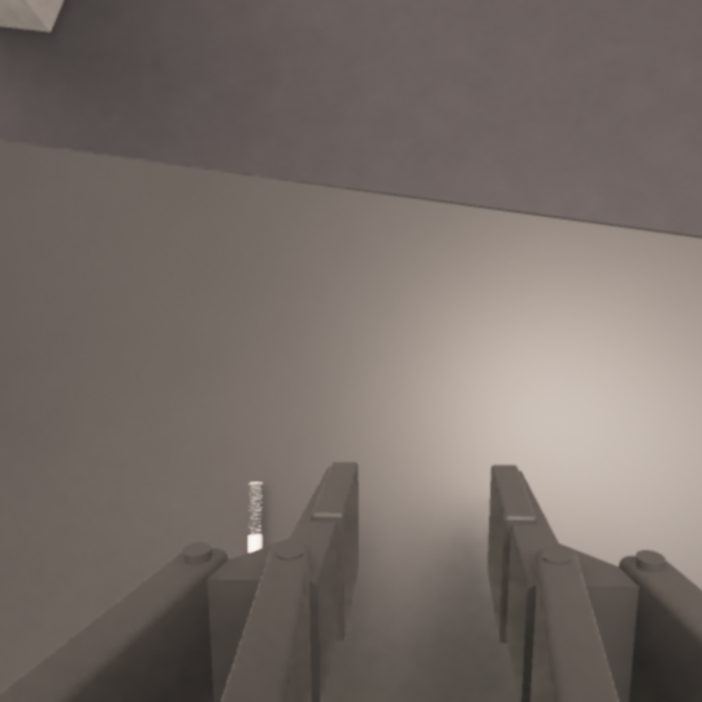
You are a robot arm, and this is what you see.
How deep is the bolt relative to the fingertips, in the gripper's pointing direction? Roughly is fine.
Answer: 4 cm.
to reach the spot at column 147, row 533 the gripper should move how much each direction in its frame
Roughly is fine.
Answer: 8 cm to the left, then 2 cm down, then 4 cm forward.
from the fingertips, is the spot at column 26, row 438 under 24 cm away
Answer: Yes.
What lateral offset do the fingertips have to make up to be aligned with the bolt? Roughly is fine.
Answer: 5 cm to the left.
Determine if the end effector, advanced 4 cm along its pointing direction, would still be short of the spot at column 5, row 434.
Answer: Yes.
does the gripper need to shift left to line up with the spot at column 5, row 434
Answer: Yes.
